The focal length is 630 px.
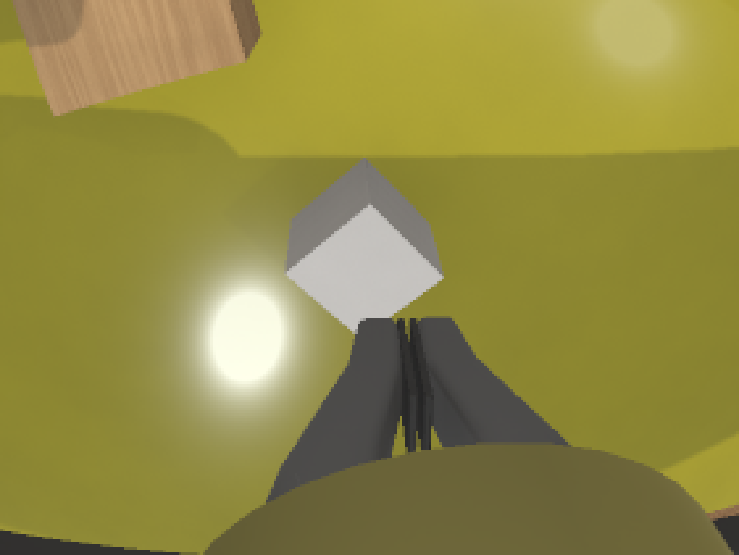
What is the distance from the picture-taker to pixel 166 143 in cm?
20.6

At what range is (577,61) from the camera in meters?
0.196

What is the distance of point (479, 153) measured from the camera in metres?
0.214

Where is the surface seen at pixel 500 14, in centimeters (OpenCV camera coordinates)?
(4.2, -8.4, 18.7)

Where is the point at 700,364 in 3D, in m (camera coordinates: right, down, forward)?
(0.162, 0.045, 0.280)

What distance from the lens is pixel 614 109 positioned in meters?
0.206

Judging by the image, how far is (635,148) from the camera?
0.706 ft

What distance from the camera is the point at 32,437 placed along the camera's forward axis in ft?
0.941

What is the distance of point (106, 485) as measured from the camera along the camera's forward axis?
308 millimetres

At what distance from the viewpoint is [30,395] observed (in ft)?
0.886

